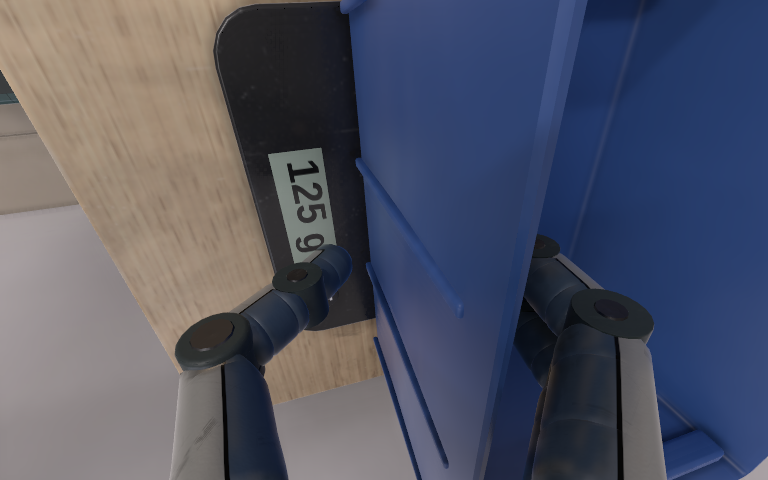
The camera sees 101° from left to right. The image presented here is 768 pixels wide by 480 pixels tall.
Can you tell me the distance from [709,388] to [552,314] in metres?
0.153

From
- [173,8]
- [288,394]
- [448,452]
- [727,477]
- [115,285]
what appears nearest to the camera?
[448,452]

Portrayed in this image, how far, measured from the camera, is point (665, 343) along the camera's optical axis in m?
0.172

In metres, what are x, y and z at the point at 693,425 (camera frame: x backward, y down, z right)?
(-0.166, 0.096, 0.160)

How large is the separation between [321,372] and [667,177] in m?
0.247

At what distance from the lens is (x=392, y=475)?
0.296m

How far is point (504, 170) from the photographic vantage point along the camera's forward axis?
40mm

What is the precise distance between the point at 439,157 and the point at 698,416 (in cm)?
20.9

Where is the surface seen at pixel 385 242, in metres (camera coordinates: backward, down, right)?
(-0.129, 0.001, 0.001)

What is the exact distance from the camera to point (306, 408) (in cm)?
35.6

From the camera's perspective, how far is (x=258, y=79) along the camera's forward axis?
0.427ft

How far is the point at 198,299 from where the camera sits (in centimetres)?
19.1

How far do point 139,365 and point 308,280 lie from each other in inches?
18.34

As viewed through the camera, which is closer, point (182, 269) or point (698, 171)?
point (698, 171)

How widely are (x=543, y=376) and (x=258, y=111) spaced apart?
0.461ft

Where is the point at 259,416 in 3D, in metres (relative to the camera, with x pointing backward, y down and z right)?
(-0.063, 0.035, -0.024)

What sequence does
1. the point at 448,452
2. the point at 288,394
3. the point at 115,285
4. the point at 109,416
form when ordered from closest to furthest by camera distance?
the point at 448,452, the point at 288,394, the point at 109,416, the point at 115,285

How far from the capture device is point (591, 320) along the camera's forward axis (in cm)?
6.5

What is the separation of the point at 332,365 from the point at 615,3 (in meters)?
0.272

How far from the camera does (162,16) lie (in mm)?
127

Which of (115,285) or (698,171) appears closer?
(698,171)

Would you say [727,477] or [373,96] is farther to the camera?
[727,477]

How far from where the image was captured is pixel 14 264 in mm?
664
